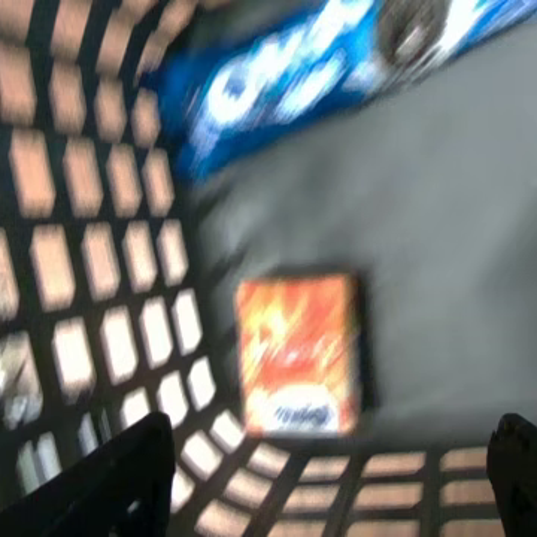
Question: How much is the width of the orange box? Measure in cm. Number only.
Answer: 6

